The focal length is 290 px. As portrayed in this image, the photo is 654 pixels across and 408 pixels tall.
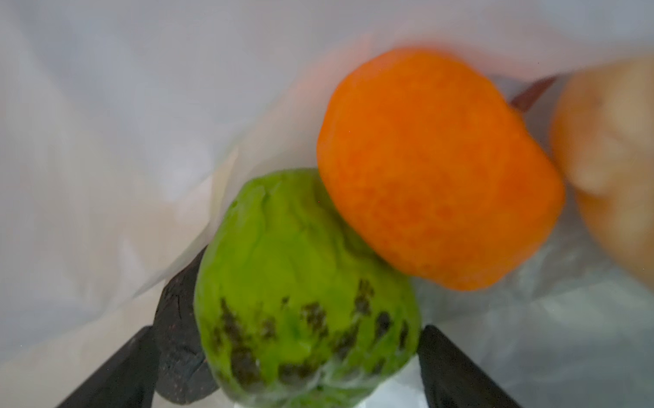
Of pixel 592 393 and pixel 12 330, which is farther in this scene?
pixel 12 330

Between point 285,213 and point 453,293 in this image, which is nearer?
point 285,213

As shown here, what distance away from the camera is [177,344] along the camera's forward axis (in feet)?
0.439

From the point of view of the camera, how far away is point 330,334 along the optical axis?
66mm

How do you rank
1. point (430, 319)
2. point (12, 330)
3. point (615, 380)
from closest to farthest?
point (615, 380) < point (430, 319) < point (12, 330)

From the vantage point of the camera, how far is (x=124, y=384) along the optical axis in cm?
7.2

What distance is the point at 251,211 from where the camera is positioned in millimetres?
78

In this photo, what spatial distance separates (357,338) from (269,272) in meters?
0.024

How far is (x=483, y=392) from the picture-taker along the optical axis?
77 millimetres

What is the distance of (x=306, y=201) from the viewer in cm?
7.9

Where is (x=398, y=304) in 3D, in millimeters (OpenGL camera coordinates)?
(17, -23, -77)

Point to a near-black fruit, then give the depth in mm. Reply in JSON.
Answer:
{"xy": [178, 350], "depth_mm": 134}

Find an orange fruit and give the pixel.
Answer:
(439, 166)

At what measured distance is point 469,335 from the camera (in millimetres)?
112

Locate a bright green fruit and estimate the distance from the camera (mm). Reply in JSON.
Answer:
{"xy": [300, 283], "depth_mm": 67}

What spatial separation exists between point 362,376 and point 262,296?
0.032 metres

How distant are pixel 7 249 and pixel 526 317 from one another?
0.360 meters

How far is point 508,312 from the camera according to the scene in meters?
0.105

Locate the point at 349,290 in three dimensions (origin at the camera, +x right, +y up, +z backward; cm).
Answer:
(0.4, -1.8, -6.9)
